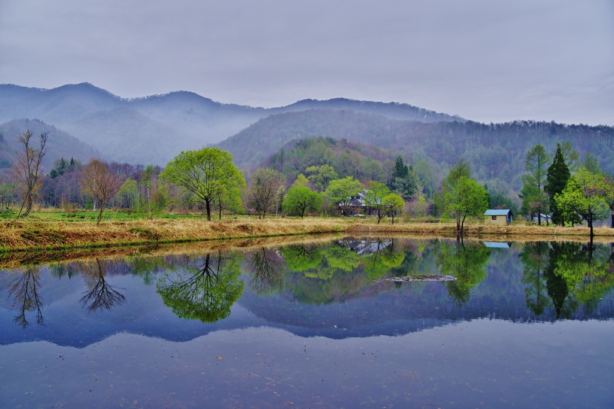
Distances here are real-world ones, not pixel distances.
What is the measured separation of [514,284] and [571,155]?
5097cm

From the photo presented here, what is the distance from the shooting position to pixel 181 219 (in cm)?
3288

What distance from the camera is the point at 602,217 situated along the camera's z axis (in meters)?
50.7

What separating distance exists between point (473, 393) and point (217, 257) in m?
16.3

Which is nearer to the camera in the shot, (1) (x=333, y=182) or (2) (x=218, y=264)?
(2) (x=218, y=264)

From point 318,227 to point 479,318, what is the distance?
3484cm

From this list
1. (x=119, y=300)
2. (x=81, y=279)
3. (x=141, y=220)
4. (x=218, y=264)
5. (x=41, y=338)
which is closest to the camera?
(x=41, y=338)

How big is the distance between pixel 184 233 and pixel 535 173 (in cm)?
5172

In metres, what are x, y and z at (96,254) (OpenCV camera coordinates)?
(-11.20, 2.68, 19.91)

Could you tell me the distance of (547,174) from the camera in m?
51.8

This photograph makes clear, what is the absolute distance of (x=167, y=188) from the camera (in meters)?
51.8

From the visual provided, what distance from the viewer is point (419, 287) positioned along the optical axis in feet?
46.3

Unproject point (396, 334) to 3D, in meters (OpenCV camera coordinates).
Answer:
(2.15, 3.14, 9.05)

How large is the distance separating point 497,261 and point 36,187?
36037mm

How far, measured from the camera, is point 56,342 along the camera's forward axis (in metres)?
8.17

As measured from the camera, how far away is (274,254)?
915 inches

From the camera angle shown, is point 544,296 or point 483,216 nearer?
point 544,296

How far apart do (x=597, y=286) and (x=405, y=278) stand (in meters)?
7.45

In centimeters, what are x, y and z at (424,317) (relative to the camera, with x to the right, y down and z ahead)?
(327, 313, 1041)

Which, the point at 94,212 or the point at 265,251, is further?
the point at 94,212

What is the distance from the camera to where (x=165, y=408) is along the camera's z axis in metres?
5.62

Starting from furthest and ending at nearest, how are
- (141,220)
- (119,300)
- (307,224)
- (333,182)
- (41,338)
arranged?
(333,182) → (307,224) → (141,220) → (119,300) → (41,338)

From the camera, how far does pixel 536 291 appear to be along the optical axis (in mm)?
13852
